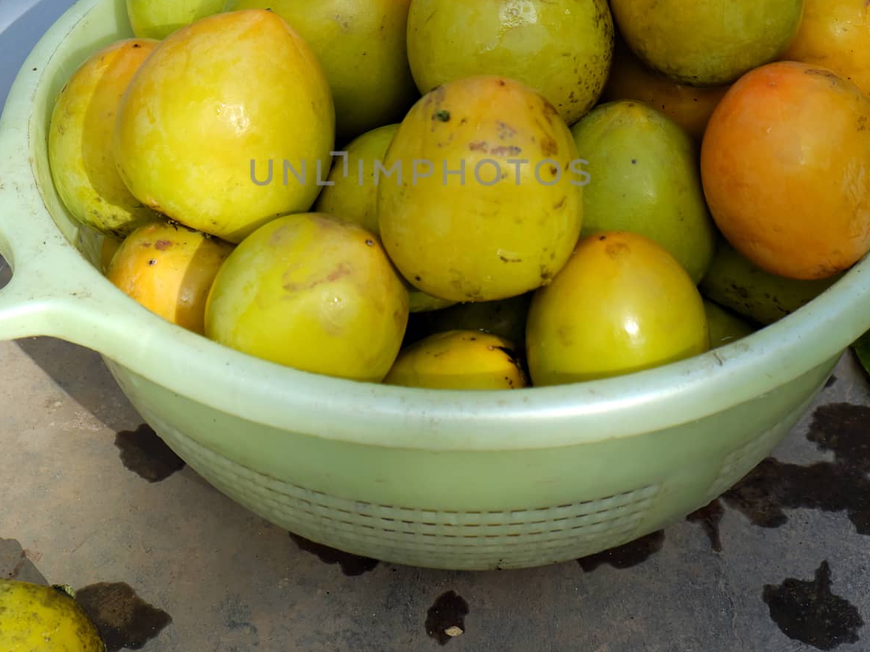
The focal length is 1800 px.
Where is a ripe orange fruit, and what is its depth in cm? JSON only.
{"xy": [799, 171], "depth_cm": 56.7}
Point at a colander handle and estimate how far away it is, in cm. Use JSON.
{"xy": [13, 235], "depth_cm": 58.4}
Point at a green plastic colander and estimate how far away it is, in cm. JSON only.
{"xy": [399, 432], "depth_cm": 52.2}
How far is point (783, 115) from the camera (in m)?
0.574
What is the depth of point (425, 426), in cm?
52.1
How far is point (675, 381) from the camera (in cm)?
52.5
